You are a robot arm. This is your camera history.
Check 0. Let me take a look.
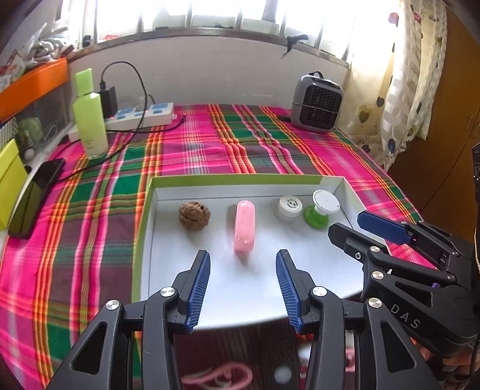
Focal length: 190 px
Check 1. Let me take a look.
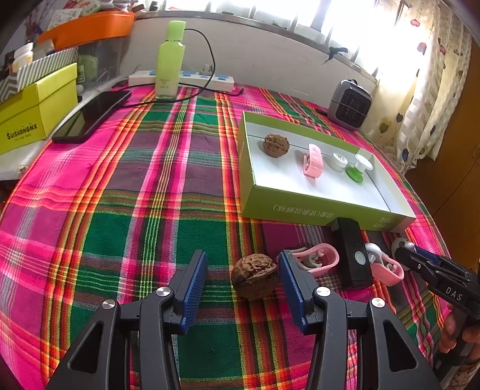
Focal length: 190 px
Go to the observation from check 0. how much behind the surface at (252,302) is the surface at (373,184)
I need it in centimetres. By about 16 cm.
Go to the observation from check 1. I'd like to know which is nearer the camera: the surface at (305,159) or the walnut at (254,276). Going with the walnut at (254,276).
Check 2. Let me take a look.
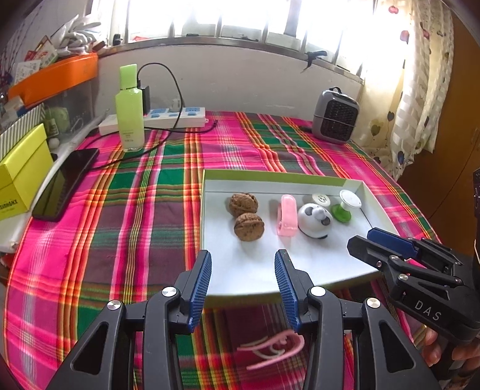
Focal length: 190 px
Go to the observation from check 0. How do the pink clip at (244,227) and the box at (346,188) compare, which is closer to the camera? The pink clip is nearer.
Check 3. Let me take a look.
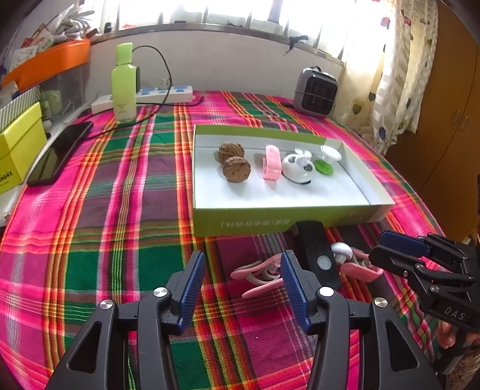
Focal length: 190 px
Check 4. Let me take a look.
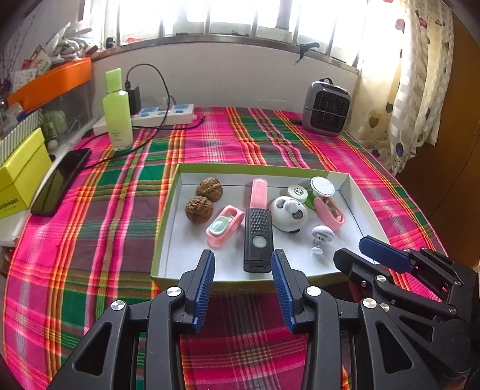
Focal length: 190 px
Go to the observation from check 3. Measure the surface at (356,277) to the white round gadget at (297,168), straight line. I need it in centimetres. It's about 14 cm.
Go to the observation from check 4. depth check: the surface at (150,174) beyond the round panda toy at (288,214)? yes
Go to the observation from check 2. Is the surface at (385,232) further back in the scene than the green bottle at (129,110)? no
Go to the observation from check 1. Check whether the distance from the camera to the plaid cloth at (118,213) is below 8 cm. no
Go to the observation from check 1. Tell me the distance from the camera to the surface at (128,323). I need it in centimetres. Roughly 6 cm from the viewpoint.
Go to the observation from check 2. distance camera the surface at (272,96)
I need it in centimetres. Estimated at 57 cm.
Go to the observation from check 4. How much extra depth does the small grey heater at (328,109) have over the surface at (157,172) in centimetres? By about 13 cm.
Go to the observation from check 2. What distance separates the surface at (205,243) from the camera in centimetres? 18 cm, roughly.
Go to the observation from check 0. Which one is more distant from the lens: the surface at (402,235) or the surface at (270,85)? The farther one is the surface at (270,85).
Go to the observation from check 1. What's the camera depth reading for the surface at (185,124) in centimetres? Somewhere near 24 cm.
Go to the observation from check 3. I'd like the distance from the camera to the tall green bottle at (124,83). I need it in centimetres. 25 cm or so.
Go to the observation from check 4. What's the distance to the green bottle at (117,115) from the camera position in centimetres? It's 26 cm away.
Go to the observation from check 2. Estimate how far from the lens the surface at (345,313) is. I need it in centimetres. Roughly 6 cm from the viewpoint.
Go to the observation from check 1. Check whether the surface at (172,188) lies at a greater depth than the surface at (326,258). yes
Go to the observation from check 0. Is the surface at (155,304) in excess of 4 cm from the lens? yes
